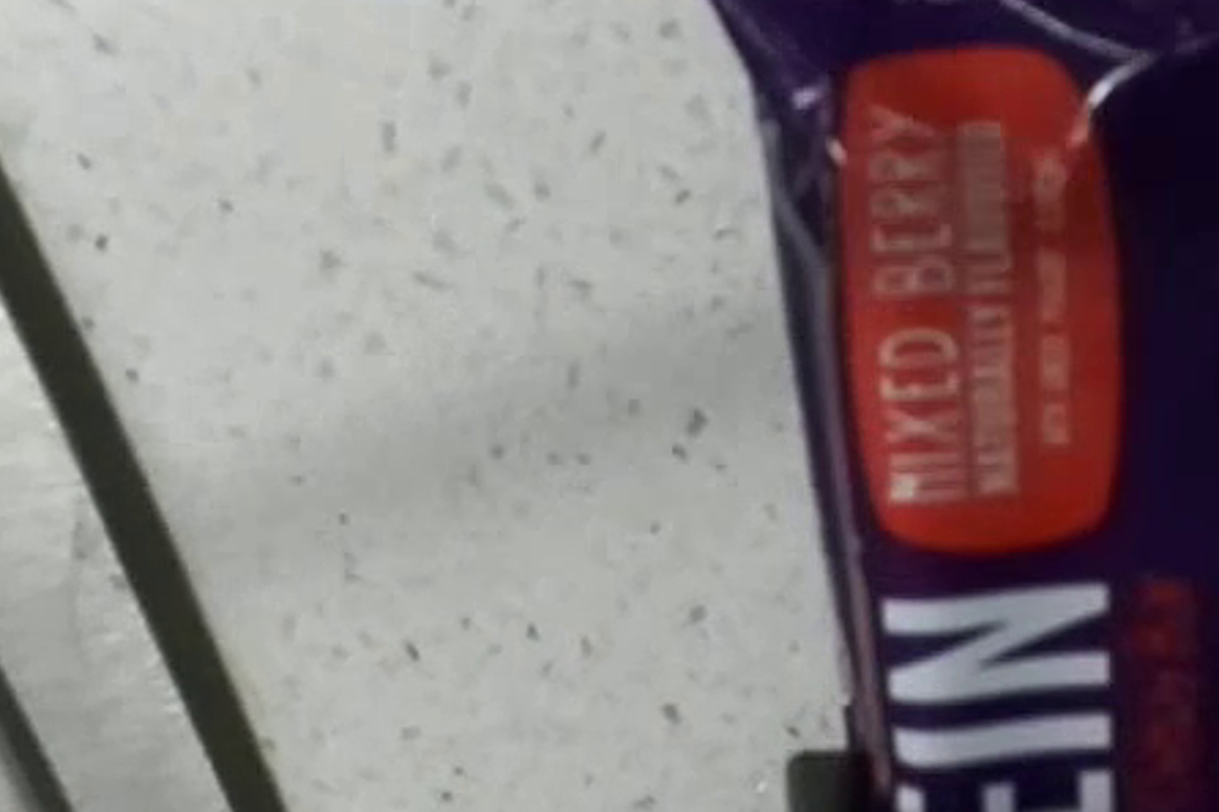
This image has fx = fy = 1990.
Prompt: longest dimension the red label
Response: 3.4 cm

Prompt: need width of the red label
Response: 1.8 cm

